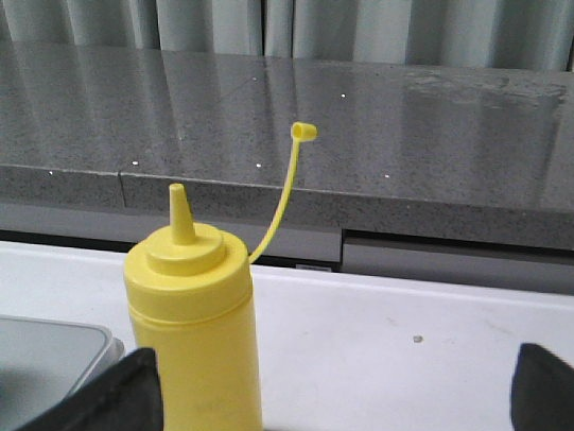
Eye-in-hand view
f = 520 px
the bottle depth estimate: 25 centimeters
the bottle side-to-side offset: 8 centimeters to the left
